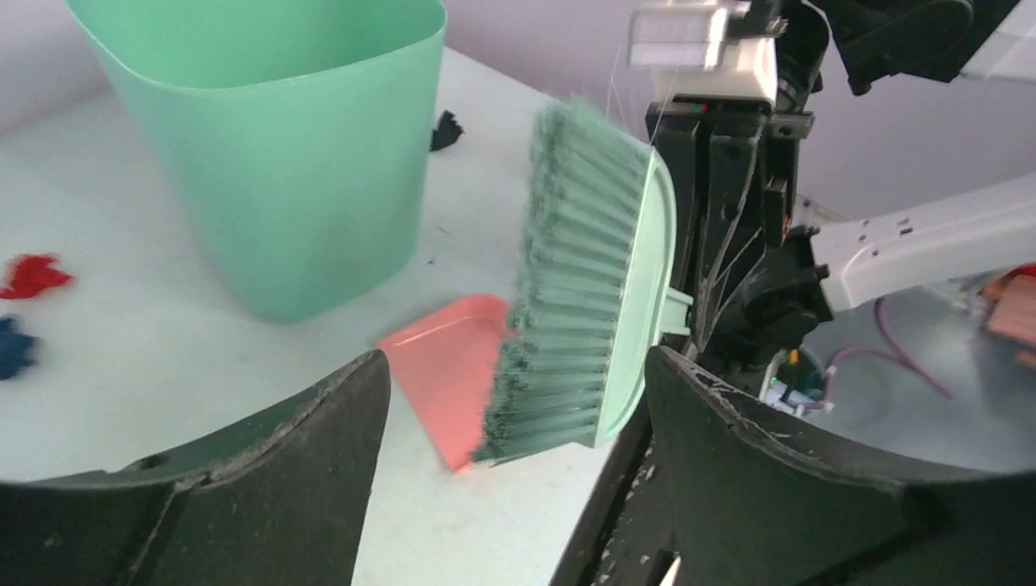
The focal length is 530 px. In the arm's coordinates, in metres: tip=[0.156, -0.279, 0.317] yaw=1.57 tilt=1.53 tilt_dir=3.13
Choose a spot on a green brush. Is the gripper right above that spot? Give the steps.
Green brush: at (599, 305)
Spot straight below the gripper: (505, 384)
Gap right in the image ≈ 0.035 m
Gap up in the image ≈ 0.037 m
Image right, in the arm's axes = (cos(yaw), sin(yaw)) = (cos(1.57), sin(1.57)) = (0.001, 1.000)
Image up, in the arm's axes = (-sin(yaw), cos(yaw)) = (-1.000, 0.001)
Move = gap right × image right + gap up × image up = 0.035 × (0.001, 1.000) + 0.037 × (-1.000, 0.001) = (-0.037, 0.035) m
Target = tip + move = (0.156, -0.279) + (-0.037, 0.035) = (0.119, -0.244) m
Distance to move = √((-0.037)² + 0.035²) = 0.051 m
Lined up (within 0.02 m)? 0.051 ≥ 0.02, so no
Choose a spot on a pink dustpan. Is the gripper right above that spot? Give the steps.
Pink dustpan: at (444, 350)
Spot straight below the gripper: (505, 384)
Gap right in the image ≈ -0.010 m
Gap up in the image ≈ 0.183 m
Image right, in the arm's axes = (cos(yaw), sin(yaw)) = (cos(1.57), sin(1.57)) = (0.001, 1.000)
Image up, in the arm's axes = (-sin(yaw), cos(yaw)) = (-1.000, 0.001)
Move = gap right × image right + gap up × image up = -0.010 × (0.001, 1.000) + 0.183 × (-1.000, 0.001) = (-0.183, -0.010) m
Target = tip + move = (0.156, -0.279) + (-0.183, -0.010) = (-0.027, -0.289) m
Distance to move = √((-0.183)² + (-0.010)²) = 0.183 m
Lined up (within 0.02 m)? 0.183 ≥ 0.02, so no
